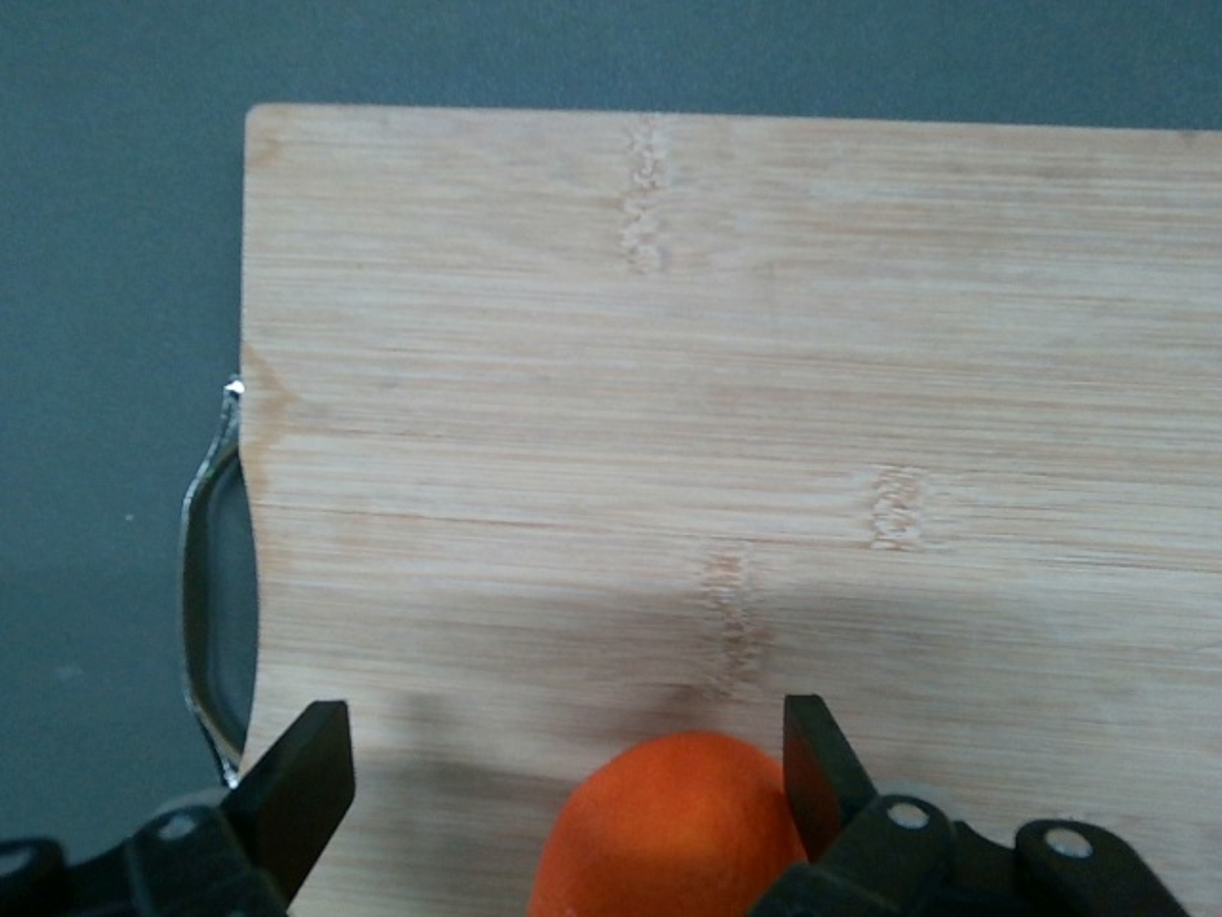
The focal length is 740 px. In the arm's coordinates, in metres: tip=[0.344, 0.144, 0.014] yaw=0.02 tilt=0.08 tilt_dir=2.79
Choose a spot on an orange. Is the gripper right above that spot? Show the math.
Orange: pixel (669, 831)
Where the gripper would land: (575, 730)
Gap right in the image: about 0.022 m
Gap up in the image: about -0.004 m
Image right, in the arm's axes = (cos(yaw), sin(yaw)) = (cos(0.02), sin(0.02)) = (1.000, 0.020)
Image up, in the arm's axes = (-sin(yaw), cos(yaw)) = (-0.020, 1.000)
Move = gap right * image right + gap up * image up = 0.022 * (1.000, 0.020) + (-0.004) * (-0.020, 1.000) = (0.022, -0.004) m
Goal = tip + move = (0.344, 0.144) + (0.022, -0.004) = (0.366, 0.140) m
Distance to move = sqrt(0.022^2 + (-0.004)^2) = 0.022 m
Lined up (within 0.02 m)? 0.022 >= 0.02, so no
